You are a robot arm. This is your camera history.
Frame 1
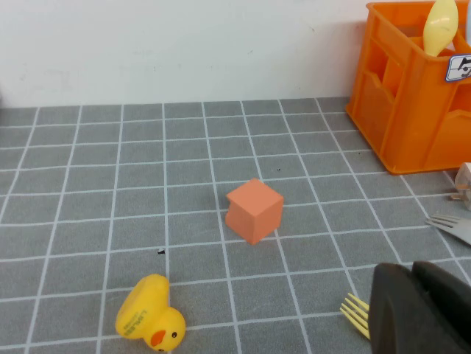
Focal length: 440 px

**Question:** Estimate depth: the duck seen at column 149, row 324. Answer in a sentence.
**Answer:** The depth is 12.0 inches.

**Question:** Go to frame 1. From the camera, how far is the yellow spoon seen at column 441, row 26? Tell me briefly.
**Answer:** 17.5 inches from the camera.

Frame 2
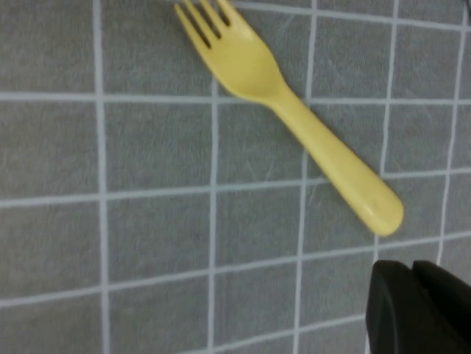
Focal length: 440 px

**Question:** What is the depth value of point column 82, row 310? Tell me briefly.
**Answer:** About 8.0 inches.

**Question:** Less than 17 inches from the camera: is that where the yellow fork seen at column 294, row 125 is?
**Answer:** Yes.

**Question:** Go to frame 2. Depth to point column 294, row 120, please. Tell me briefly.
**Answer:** 9.1 inches.

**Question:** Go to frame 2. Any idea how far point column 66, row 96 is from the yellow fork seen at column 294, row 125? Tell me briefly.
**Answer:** Around 4.4 inches.

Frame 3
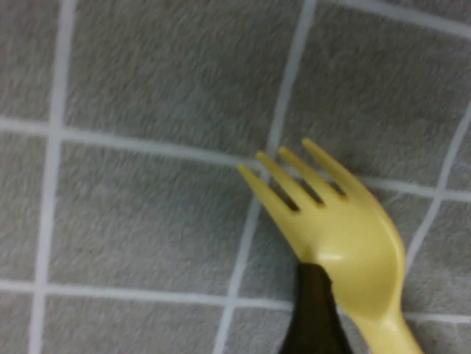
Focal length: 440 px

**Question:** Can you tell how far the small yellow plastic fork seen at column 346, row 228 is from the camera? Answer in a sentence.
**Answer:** I'd say 5.0 inches.

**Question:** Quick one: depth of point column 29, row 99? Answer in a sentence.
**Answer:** It's roughly 4.4 inches from the lens.

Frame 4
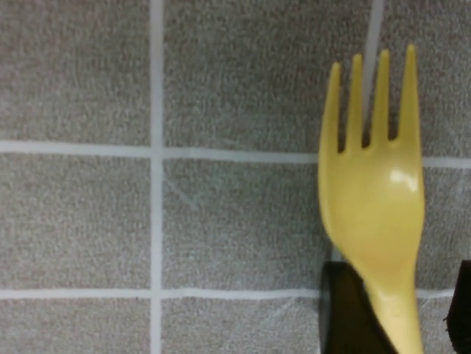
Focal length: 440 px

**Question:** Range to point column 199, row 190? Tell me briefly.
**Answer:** About 5.1 inches.

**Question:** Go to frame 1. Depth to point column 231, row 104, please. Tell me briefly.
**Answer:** 23.4 inches from the camera.

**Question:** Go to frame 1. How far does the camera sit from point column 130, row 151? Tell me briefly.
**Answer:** Depth: 20.0 inches.

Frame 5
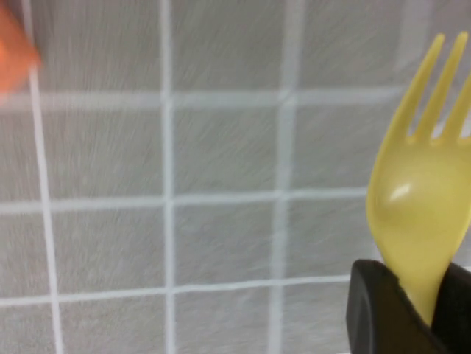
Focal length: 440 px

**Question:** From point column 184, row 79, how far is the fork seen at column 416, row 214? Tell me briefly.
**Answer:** Around 5.3 inches.

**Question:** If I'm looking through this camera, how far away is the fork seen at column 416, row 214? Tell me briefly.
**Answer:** Estimated at 4.3 inches.

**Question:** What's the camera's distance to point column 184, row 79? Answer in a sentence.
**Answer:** I'd say 8.3 inches.

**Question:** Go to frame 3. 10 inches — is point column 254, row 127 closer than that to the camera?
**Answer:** Yes.

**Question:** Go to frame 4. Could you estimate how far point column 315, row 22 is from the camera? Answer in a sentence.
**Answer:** It's roughly 4.5 inches from the lens.

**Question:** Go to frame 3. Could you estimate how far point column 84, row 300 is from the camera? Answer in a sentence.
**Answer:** The camera is 5.2 inches from point column 84, row 300.

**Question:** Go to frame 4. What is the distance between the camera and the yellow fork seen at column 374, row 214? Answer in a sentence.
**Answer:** It's about 4.3 inches away.

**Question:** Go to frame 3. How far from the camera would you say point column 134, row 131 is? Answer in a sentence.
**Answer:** It's 4.7 inches away.

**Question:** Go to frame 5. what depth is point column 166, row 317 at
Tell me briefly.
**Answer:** Approximately 9.1 inches.

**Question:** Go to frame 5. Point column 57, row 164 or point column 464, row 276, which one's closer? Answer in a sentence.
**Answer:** Pretty sure it's point column 464, row 276.

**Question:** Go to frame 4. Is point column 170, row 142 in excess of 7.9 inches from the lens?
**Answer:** No.

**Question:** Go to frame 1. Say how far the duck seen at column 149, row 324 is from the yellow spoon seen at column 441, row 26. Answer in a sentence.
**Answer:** The distance is about 15.3 inches.

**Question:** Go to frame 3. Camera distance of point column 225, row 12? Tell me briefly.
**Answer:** Approximately 4.5 inches.

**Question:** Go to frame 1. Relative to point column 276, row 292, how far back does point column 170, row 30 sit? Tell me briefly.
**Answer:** 6.3 inches farther.

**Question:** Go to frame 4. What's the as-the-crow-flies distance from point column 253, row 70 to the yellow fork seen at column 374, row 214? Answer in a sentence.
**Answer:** I get 1.9 inches.

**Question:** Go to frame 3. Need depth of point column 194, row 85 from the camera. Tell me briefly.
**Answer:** 4.7 inches from the camera.

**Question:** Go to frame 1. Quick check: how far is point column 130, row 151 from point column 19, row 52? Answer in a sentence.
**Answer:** My estimate is 7.0 inches.

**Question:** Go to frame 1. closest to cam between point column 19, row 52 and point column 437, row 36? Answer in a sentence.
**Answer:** Point column 437, row 36 is nearer the lens.

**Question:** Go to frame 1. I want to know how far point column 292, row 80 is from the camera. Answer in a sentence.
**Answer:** That's 23.2 inches.

